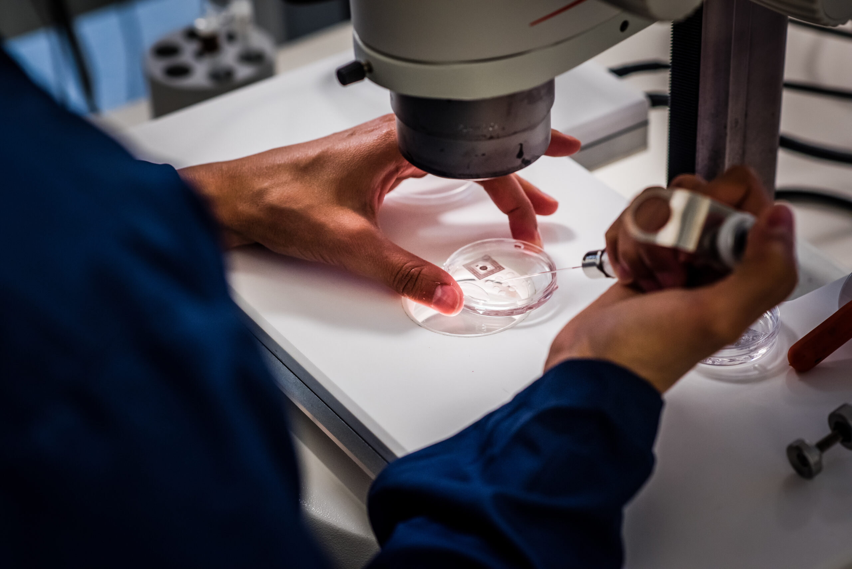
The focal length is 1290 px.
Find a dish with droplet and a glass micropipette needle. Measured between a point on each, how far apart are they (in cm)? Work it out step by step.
Dish with droplet: pixel (491, 288), depth ~ 64.1 cm
Glass micropipette needle: pixel (537, 273), depth ~ 64.5 cm
Difference across the image ~ 2.5 cm
Depth difference = 64.5 - 64.1 = 0.4 cm
Distance = sqrt(difference across the image**2 + depth difference**2) = sqrt(2.5**2 + 0.4**2) = 2.5 cm
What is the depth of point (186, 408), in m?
0.40
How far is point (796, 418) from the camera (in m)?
0.56
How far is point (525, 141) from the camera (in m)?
0.56
